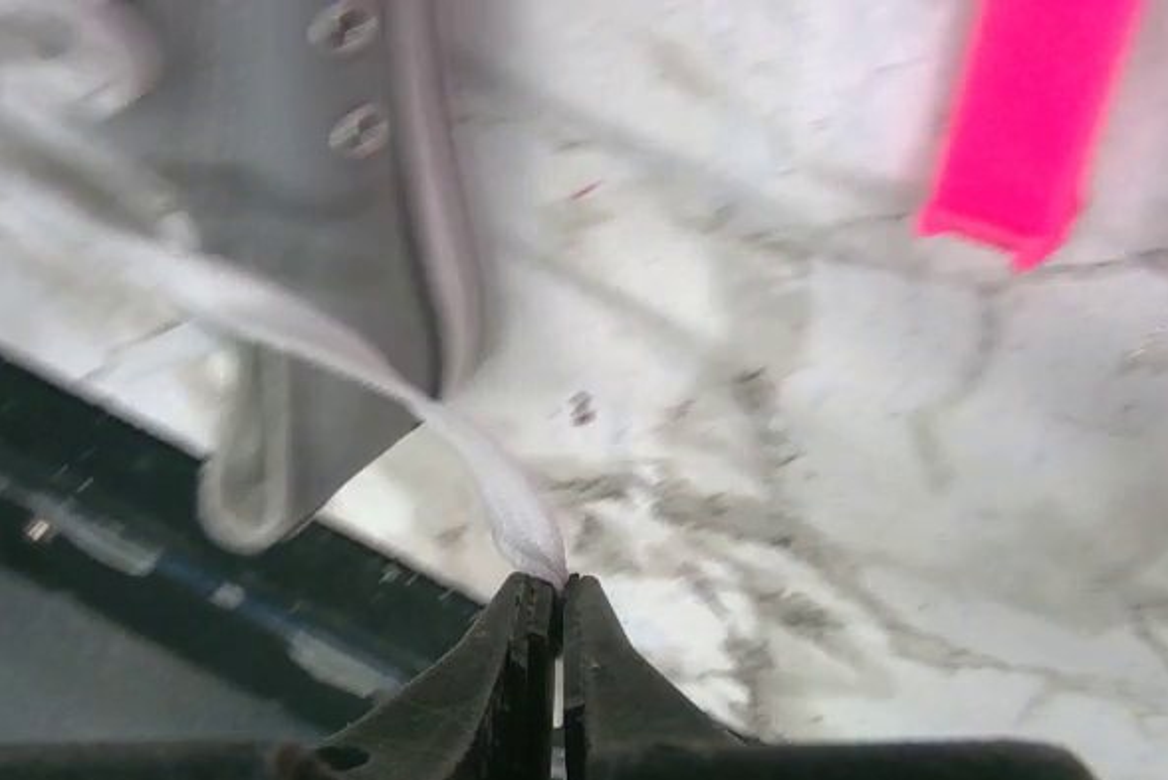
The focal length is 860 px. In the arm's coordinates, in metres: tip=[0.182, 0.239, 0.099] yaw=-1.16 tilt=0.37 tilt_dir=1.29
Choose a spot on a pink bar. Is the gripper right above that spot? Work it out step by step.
Pink bar: at (1050, 44)
Where the gripper would land: (669, 355)
Offset right in the picture: about 0.065 m
Offset up in the picture: about 0.077 m
Picture right, in the arm's axes = (cos(yaw), sin(yaw)) = (cos(-1.16), sin(-1.16)) = (0.399, -0.917)
Picture up, in the arm's axes = (-sin(yaw), cos(yaw)) = (0.917, 0.399)
Move = offset right * picture right + offset up * picture up = 0.065 * (0.399, -0.917) + 0.077 * (0.917, 0.399) = (0.097, -0.029) m
New position = tip + move = (0.182, 0.239) + (0.097, -0.029) = (0.279, 0.210) m
Distance to move = sqrt(0.097^2 + (-0.029)^2) = 0.101 m
Lined up (within 0.02 m)? 0.101 >= 0.02, so no
